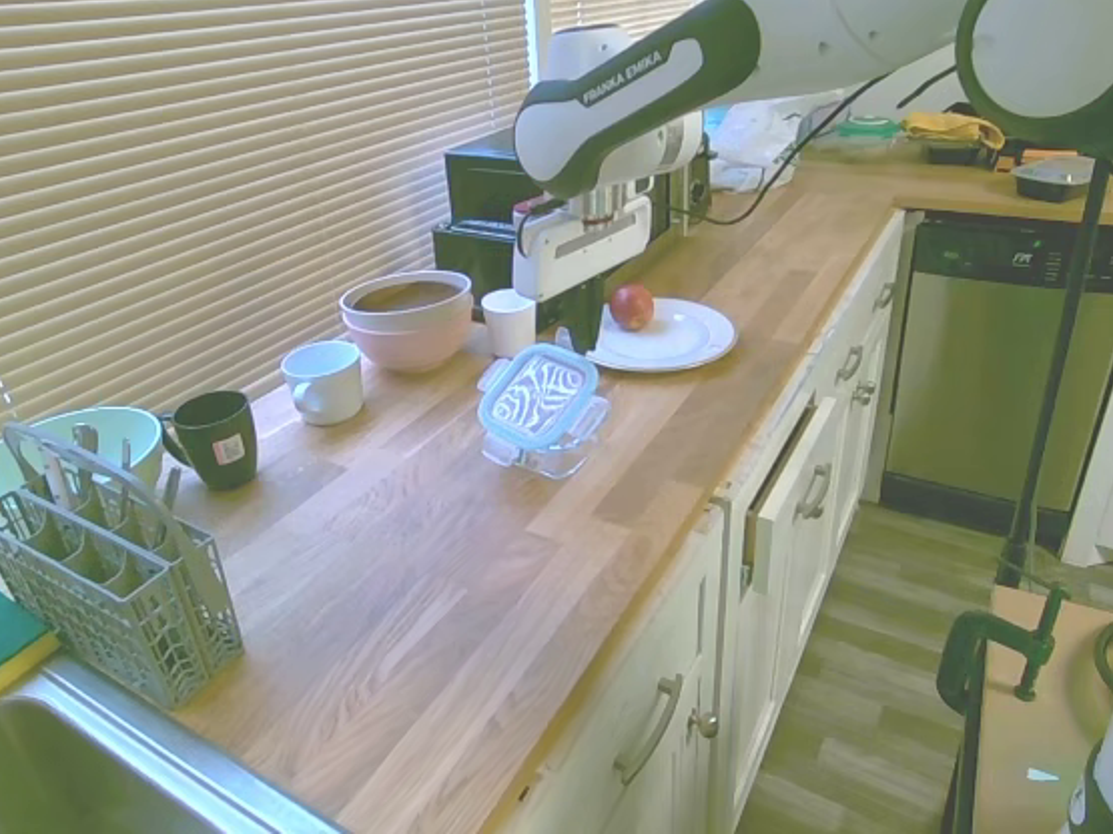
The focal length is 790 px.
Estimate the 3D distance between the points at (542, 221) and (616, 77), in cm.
22.6
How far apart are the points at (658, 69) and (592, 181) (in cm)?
12.8
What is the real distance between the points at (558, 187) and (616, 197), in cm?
15.1
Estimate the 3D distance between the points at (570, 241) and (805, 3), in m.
0.364
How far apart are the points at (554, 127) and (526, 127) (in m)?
0.032
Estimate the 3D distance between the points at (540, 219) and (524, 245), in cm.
3.2
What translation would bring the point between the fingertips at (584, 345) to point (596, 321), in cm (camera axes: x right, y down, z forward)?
1.3, -2.7, -1.8
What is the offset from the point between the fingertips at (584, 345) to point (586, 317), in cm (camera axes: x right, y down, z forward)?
0.1, -3.1, -3.5
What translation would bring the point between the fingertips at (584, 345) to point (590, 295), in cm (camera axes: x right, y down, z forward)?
0.5, -5.5, -4.2
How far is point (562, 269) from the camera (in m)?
0.815
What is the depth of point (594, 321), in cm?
90.0
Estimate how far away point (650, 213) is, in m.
0.894
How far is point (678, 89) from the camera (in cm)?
54.9
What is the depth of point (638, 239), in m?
0.902
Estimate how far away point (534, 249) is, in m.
0.779
